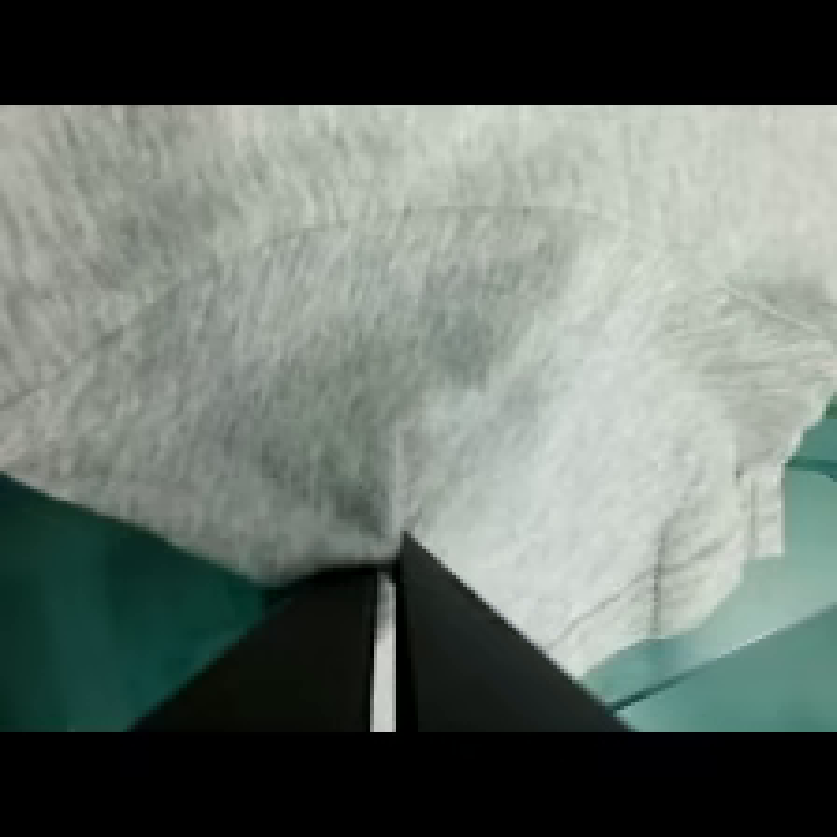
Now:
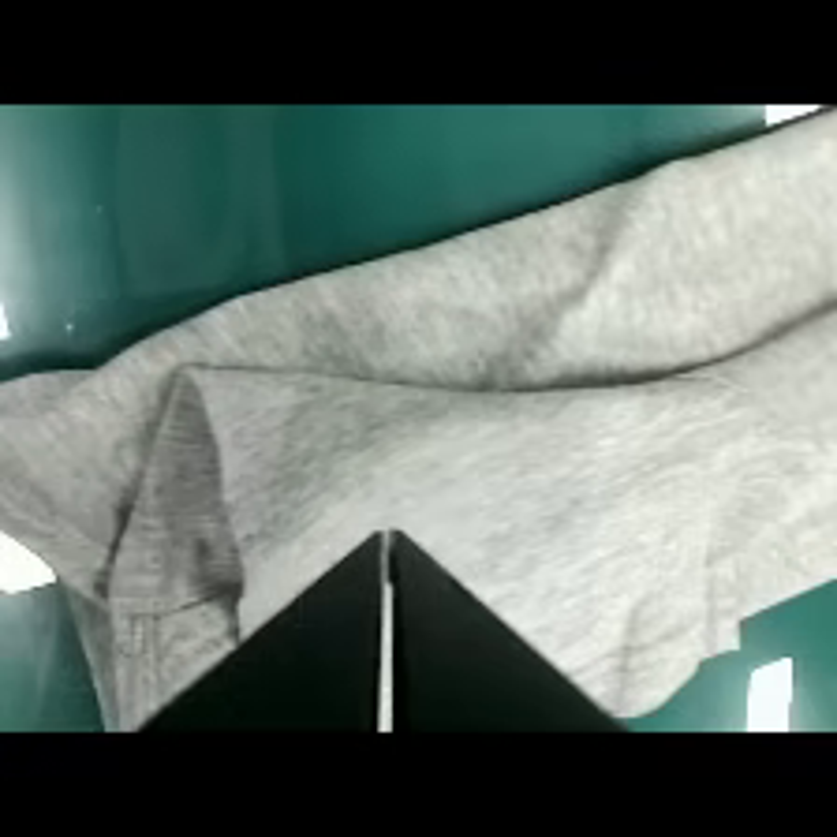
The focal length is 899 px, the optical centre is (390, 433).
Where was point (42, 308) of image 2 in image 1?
out of view
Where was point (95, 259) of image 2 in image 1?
out of view
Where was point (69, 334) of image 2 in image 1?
out of view
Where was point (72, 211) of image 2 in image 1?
out of view
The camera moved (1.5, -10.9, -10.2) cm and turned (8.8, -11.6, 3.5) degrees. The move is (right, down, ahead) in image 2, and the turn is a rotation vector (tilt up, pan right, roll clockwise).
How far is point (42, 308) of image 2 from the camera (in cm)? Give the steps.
Match in image 1: out of view, so can't triangulate
Estimated depth ≈ 24.0 cm
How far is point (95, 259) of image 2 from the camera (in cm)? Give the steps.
Match in image 1: out of view, so can't triangulate
Estimated depth ≈ 24.1 cm
